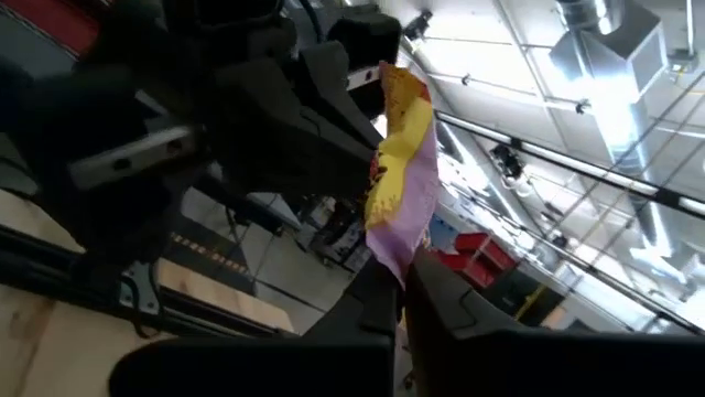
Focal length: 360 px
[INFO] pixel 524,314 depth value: 280.3 cm
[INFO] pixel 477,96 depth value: 449.9 cm
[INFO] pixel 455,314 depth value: 6.4 cm
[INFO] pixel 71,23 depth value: 182.8 cm
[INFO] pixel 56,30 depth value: 180.2 cm
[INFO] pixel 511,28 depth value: 325.5 cm
